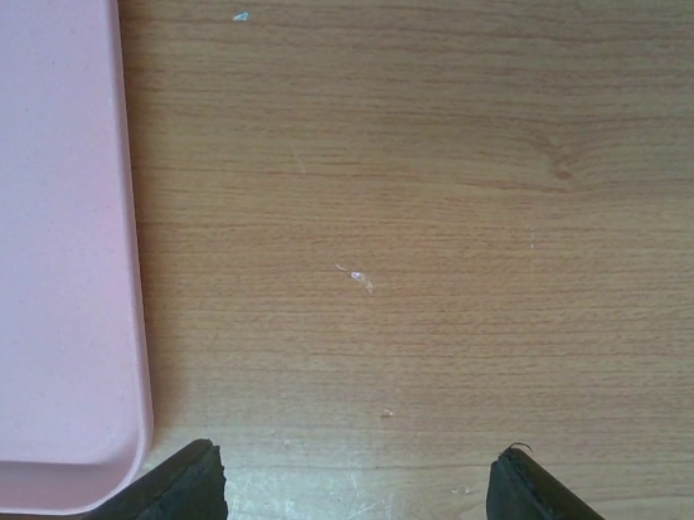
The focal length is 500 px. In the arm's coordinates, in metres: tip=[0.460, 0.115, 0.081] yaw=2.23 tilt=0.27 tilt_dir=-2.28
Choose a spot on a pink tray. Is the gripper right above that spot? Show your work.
Pink tray: at (51, 403)
Spot straight below the gripper: (373, 363)
Offset right in the picture ~ -0.112 m
Offset up in the picture ~ -0.017 m
Picture right, in the arm's axes = (cos(yaw), sin(yaw)) = (cos(2.23), sin(2.23)) = (-0.612, 0.790)
Picture up, in the arm's axes = (-sin(yaw), cos(yaw)) = (-0.790, -0.612)
Move = offset right * picture right + offset up * picture up = -0.112 * (-0.612, 0.790) + (-0.017) * (-0.790, -0.612) = (0.082, -0.078) m
Target = tip + move = (0.460, 0.115) + (0.082, -0.078) = (0.542, 0.037) m
Length of the move = sqrt(0.082**2 + (-0.078)**2) = 0.113 m
Lined up (within 0.02 m)? 0.113 >= 0.02, so no
